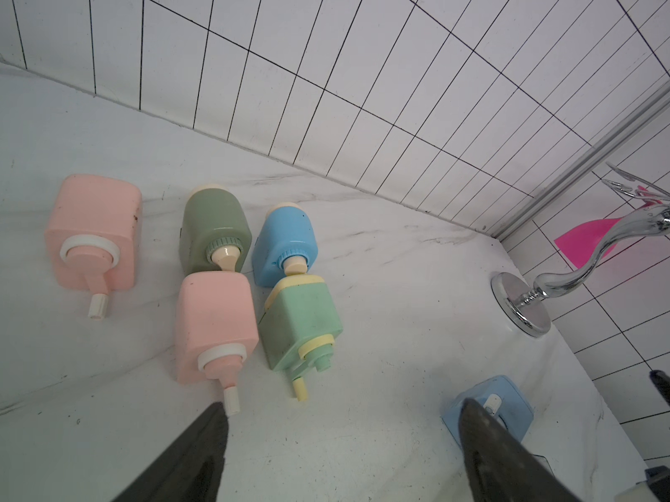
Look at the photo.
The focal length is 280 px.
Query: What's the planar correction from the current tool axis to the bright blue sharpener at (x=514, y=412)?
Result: 20.2cm to the right, 20.2cm down
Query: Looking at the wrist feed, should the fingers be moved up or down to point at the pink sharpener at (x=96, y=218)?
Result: up
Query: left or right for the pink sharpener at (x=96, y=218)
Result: left
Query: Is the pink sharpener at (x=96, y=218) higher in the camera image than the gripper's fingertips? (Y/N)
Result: Y
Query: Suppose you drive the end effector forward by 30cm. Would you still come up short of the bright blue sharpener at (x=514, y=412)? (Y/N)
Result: N
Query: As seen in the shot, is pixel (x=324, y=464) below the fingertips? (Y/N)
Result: Y
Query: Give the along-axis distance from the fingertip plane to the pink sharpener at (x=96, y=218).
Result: 14.3cm
